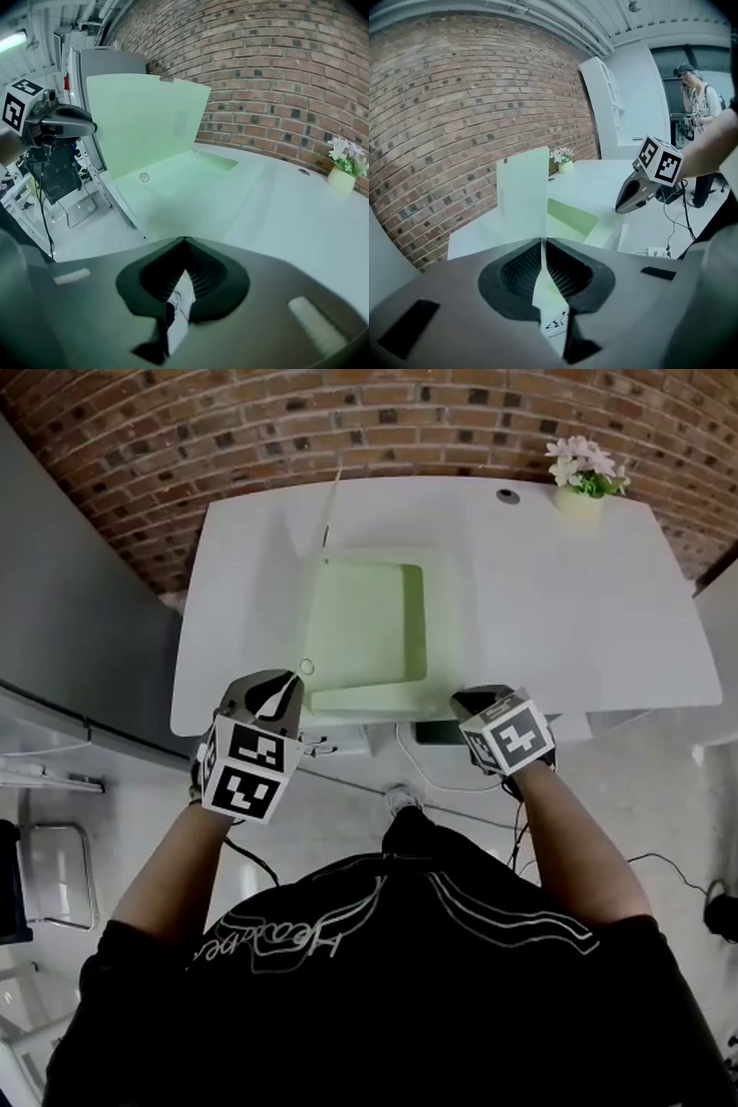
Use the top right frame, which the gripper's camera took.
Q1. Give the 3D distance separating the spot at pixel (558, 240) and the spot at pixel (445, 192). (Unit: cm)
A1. roughly 65.6 cm

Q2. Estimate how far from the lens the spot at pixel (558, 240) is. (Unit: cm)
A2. roughly 9.8 cm

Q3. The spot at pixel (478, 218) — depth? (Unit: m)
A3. roughly 0.534 m

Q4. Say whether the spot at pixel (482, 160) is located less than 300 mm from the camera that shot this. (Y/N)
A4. N

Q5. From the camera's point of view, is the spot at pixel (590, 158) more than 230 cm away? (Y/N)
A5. N

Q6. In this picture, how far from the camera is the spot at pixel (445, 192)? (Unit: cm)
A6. roughly 42.0 cm

